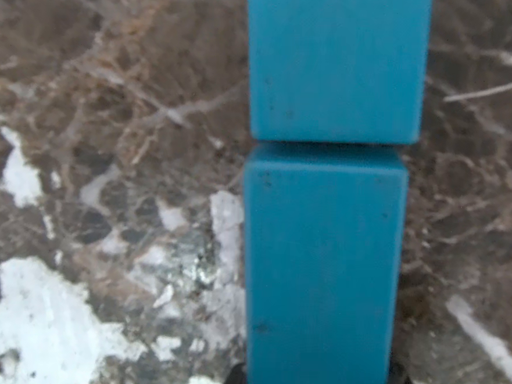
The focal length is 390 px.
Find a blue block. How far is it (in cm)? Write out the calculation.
Position in the image: (324, 194)
Endpoints: (247, 302), (394, 307)
Size in the image = sqrt((394 - 247)^2 + (307 - 302)^2) = 147 px
Real size: about 2.7 cm
Depth = focal length * real size / size in the image = 390 * 2.7 / 147 = 7.2 cm
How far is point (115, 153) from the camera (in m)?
0.084
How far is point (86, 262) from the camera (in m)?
0.092
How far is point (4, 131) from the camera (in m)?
0.083
